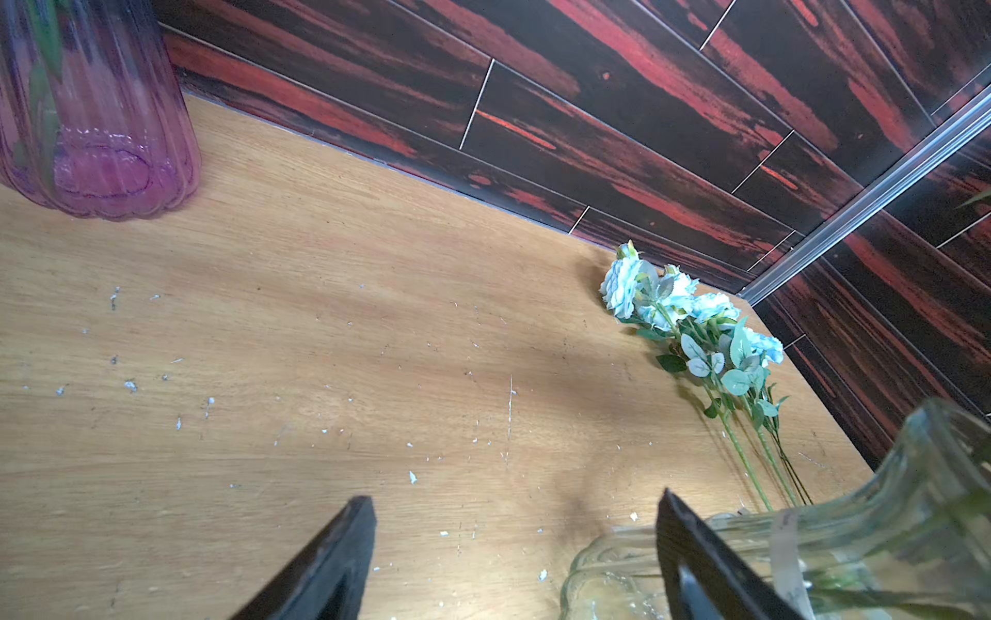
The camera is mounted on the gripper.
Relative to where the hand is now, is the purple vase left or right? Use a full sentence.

Aligning the TCP with the purple vase requires a shift to the left.

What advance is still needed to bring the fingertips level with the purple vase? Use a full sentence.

Depth-wise, along the approach, the purple vase lies in front of the fingers by 173 mm.

